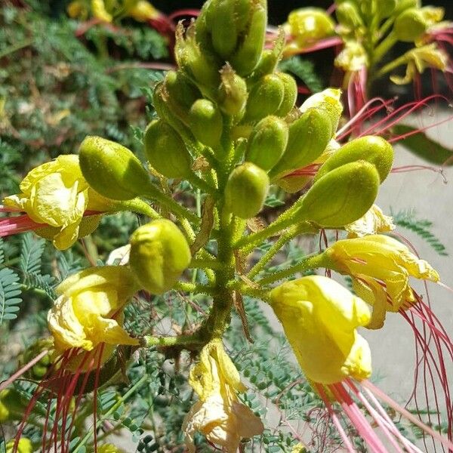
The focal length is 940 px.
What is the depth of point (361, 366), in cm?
21.7
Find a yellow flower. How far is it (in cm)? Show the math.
Position in the image: (379, 271)
Opposite edges: (331, 245), (412, 291)
Size in pixels = √((412 − 331)² + (291 − 245)²) = 93 px
True size ≈ 2.3 cm
Distance from the camera = focal length × true size / size in pixels = 940 × 2.3 / 93 = 23.2 cm
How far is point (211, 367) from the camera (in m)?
0.231
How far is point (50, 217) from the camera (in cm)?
22.9
